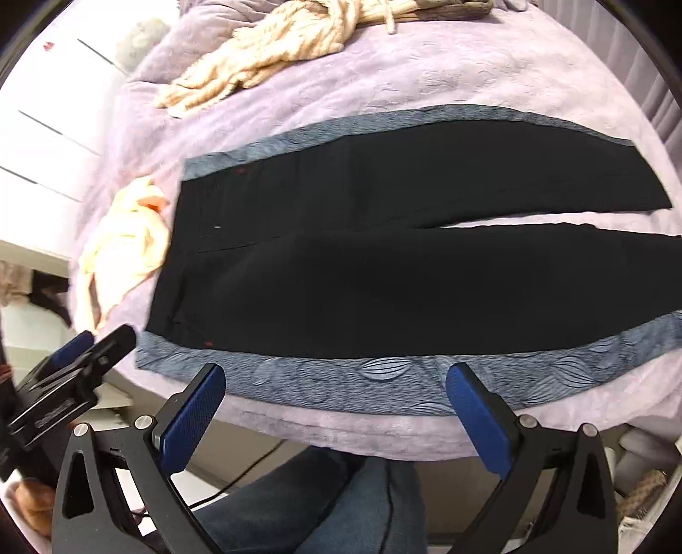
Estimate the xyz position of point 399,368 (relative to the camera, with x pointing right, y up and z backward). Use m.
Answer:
(0.052, -0.067, -0.208)

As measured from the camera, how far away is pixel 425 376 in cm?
19.9

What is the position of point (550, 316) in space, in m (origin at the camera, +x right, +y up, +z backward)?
(0.178, -0.023, -0.165)

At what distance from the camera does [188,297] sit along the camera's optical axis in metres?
0.32

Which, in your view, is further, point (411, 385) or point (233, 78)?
point (233, 78)

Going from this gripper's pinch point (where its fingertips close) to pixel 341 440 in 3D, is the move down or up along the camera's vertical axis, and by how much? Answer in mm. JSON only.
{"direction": "down", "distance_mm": 117}

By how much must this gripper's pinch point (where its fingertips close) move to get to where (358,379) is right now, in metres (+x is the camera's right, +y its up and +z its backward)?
(0.018, -0.042, -0.089)

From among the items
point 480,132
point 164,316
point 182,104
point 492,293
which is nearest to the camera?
point 492,293

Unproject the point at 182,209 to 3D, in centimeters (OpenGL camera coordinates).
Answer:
(-25.7, 13.2, -36.8)

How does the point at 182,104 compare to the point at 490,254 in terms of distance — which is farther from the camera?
the point at 182,104

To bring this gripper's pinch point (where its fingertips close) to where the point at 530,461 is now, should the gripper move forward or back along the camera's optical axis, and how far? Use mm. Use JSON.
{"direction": "back", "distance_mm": 82}

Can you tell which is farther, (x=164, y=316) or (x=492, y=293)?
(x=164, y=316)

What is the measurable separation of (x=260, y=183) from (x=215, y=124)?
24.0 centimetres

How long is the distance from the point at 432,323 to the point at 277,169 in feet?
0.90

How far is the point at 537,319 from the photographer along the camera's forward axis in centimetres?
17.0

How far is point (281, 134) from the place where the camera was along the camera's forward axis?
0.33 meters

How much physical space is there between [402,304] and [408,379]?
0.06 m

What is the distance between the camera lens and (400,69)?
276mm

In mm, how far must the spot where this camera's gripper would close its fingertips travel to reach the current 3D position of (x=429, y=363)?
106

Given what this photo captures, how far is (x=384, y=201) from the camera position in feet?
0.85

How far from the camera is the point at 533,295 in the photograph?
0.17 m

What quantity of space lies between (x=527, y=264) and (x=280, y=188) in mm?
290

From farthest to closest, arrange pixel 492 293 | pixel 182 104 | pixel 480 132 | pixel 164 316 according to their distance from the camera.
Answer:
pixel 182 104 > pixel 164 316 > pixel 480 132 > pixel 492 293

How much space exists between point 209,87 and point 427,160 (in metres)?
0.54

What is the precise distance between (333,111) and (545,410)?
0.42 metres

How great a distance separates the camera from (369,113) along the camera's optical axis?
0.29 metres

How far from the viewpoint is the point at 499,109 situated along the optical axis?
22.8cm
